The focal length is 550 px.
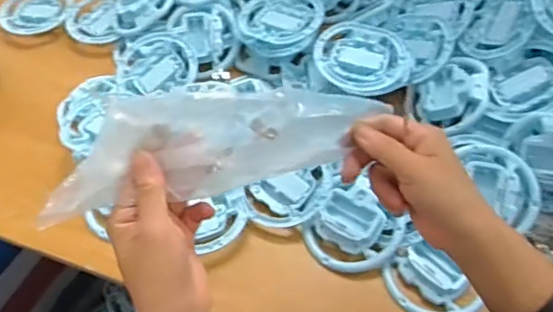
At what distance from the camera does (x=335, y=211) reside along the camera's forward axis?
1.831 feet

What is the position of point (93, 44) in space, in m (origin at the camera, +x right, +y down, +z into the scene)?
(-0.249, -0.151, 0.742)

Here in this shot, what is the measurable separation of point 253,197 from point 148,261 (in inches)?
10.18

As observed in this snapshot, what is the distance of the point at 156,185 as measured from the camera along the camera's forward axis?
362mm

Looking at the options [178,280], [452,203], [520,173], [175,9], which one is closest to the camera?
[178,280]

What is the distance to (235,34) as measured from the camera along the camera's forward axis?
700 millimetres

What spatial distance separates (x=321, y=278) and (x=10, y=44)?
53.7 cm

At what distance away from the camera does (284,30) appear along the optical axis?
2.214ft

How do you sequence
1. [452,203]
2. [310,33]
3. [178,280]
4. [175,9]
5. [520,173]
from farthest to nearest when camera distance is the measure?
[175,9] → [310,33] → [520,173] → [452,203] → [178,280]

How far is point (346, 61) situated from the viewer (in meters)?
0.634

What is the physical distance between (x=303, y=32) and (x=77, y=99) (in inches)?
11.46

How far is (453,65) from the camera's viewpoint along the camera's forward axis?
2.021 feet

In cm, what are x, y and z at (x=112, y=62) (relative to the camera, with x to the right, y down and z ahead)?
(-21.6, -12.3, 72.1)

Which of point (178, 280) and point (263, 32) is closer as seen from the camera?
point (178, 280)

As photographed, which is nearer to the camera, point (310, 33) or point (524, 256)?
point (524, 256)

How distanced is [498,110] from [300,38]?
0.792 ft

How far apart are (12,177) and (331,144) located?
0.407 metres

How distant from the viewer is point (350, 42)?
64.9 cm

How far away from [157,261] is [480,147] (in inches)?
14.69

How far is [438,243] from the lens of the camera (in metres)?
0.399

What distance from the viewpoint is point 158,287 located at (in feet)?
1.123

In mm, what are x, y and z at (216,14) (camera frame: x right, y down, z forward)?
(-77, -182, 706)
